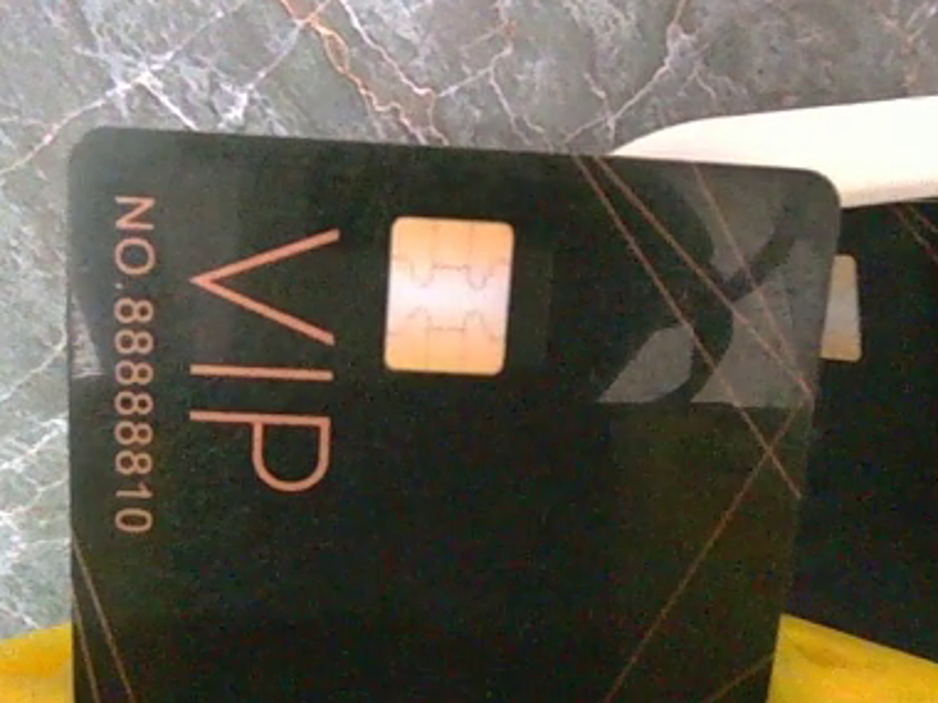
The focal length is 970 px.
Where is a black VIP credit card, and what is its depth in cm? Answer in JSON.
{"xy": [443, 425], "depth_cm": 7.0}
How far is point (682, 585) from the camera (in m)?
0.074
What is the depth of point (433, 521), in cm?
7.1
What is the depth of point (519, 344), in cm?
7.0
